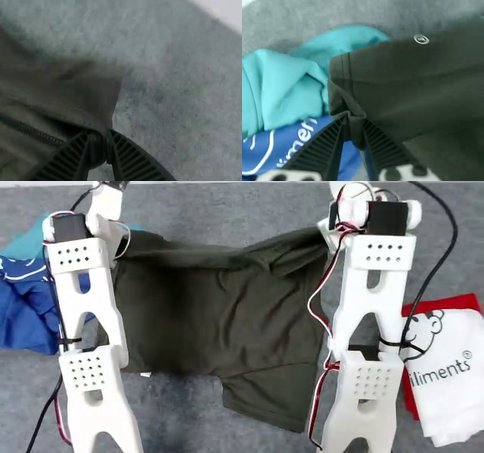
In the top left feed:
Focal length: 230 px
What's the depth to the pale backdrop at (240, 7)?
roughly 30.5 centimetres
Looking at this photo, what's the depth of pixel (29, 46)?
roughly 25.4 centimetres
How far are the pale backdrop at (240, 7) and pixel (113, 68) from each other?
roughly 18.9 centimetres
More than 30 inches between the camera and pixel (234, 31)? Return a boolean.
false
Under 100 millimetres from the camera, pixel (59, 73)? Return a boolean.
false
